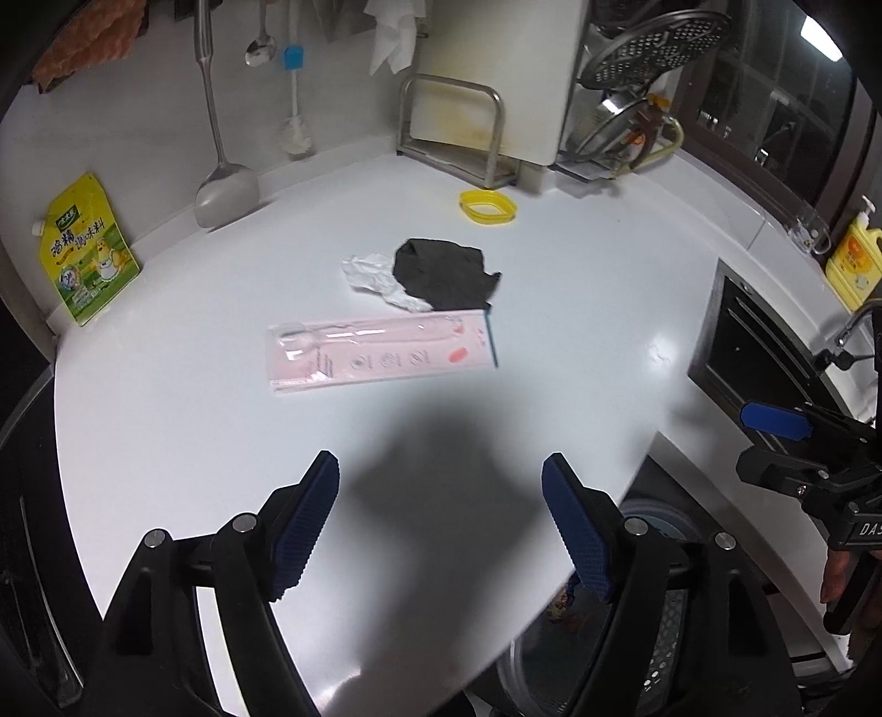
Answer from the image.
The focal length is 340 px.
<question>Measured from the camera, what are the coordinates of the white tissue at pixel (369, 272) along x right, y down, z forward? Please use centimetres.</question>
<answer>(-7.1, -9.4, 31.7)</answer>
